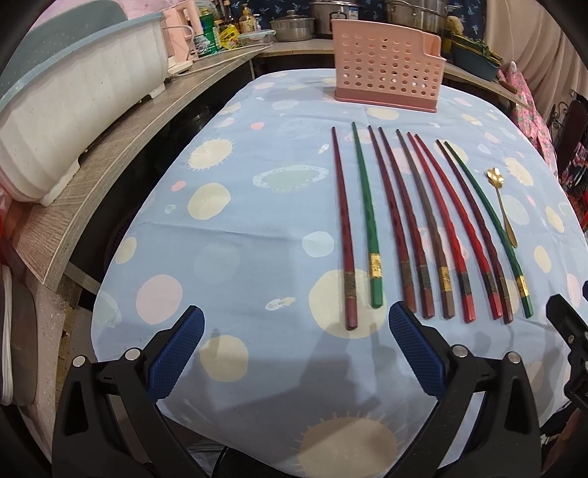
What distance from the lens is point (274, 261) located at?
0.17 metres

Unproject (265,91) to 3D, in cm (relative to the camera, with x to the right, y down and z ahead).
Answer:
(-5.8, -28.9, 37.5)

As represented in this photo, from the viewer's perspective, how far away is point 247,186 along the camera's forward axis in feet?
0.72

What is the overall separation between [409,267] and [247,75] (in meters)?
0.73

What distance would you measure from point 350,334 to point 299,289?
1.85 inches

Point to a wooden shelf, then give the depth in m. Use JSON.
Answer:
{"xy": [110, 177], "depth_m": 0.178}

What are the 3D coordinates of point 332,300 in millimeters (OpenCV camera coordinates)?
(26, 43, 148)

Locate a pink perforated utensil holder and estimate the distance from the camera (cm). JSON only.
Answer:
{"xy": [386, 79], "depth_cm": 26.8}

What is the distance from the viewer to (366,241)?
0.559 ft

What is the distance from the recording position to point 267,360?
0.422ft

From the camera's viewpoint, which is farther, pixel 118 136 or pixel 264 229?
pixel 118 136

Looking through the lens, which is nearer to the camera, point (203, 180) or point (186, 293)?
point (186, 293)

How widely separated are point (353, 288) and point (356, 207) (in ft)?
0.24

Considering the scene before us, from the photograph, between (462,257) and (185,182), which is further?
(185,182)

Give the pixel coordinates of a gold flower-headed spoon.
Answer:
(502,206)

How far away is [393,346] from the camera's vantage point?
0.12 meters

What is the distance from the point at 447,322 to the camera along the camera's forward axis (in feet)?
0.41

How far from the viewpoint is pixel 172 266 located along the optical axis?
0.17 metres

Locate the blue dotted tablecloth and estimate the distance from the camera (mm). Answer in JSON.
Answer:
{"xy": [257, 228], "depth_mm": 188}

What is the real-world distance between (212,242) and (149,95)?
0.36 m

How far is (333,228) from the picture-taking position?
18.0cm
